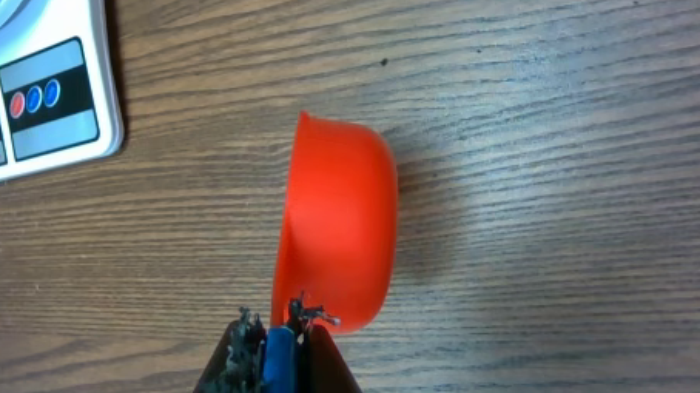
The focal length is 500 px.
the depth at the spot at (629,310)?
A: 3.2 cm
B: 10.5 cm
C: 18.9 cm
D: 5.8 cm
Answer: C
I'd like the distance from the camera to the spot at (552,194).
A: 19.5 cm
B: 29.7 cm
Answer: A
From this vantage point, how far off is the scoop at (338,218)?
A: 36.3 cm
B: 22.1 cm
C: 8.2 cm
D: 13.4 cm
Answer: D
